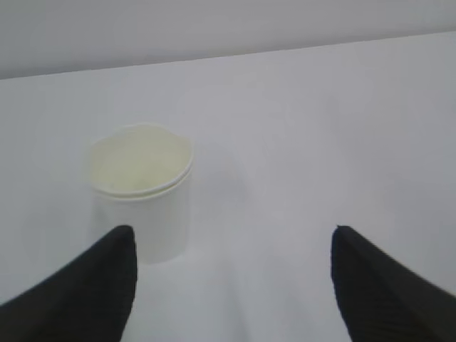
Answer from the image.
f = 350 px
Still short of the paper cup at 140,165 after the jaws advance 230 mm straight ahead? no
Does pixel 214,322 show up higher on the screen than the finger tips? no
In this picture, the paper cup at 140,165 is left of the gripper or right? left
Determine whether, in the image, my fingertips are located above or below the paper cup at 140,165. below
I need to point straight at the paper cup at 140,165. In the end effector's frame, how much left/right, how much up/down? left by 68 mm, down by 24 mm
